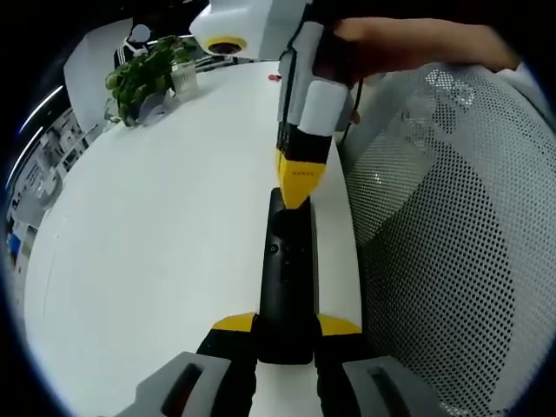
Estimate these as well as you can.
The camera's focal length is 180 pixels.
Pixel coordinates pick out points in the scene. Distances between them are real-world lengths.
the point at column 334, row 241 → the point at column 176, row 111 length:
551 millimeters
real distance the point at column 225, row 194 to the point at column 288, row 91:
128 millimeters
lens-to-point at column 288, row 91 distance:
110 millimeters
far object the point at column 225, row 194 vs the point at column 334, row 241:
the point at column 225, row 194
distance from the point at column 321, row 280 to the point at column 365, row 102:
222 millimeters
